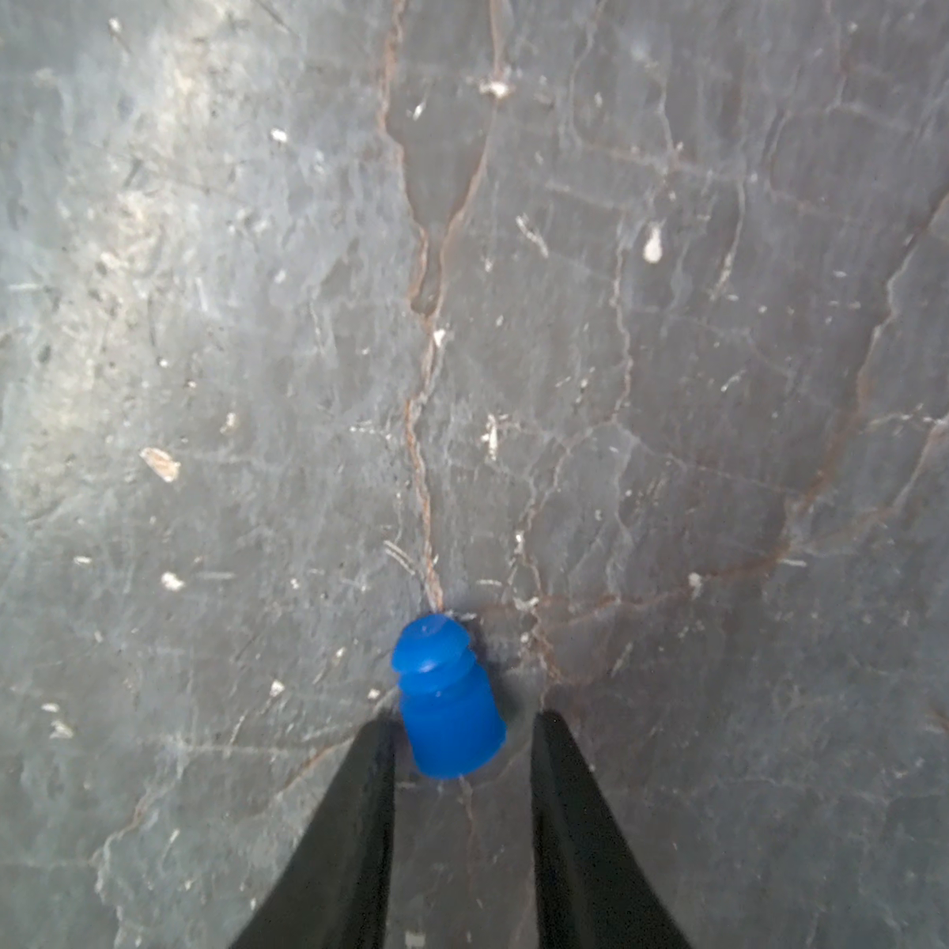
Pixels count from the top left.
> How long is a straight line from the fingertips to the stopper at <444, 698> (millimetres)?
Approx. 15 millimetres
